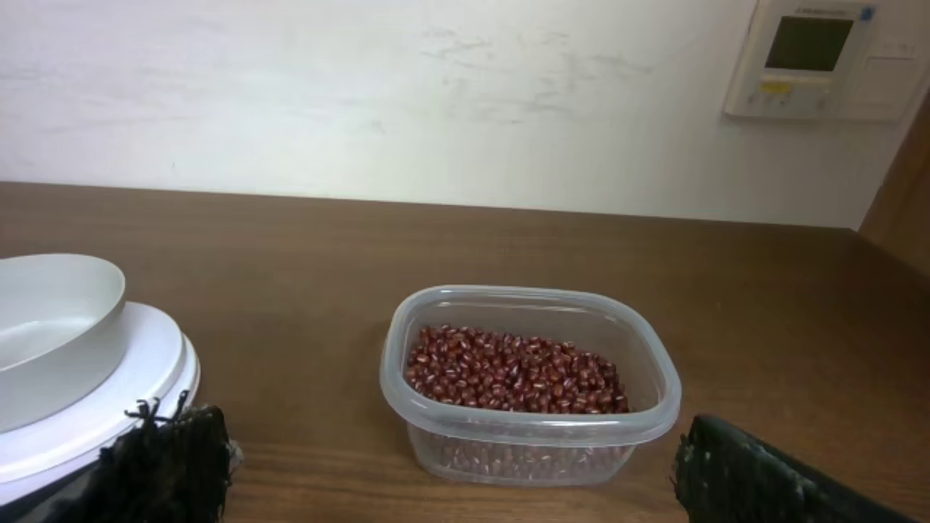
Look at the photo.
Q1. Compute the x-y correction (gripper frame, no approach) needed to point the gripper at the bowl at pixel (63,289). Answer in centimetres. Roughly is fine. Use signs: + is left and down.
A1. [26, 7]

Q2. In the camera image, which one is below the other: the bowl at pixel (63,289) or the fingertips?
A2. the fingertips

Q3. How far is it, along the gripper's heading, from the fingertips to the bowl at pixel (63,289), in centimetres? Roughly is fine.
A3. 19

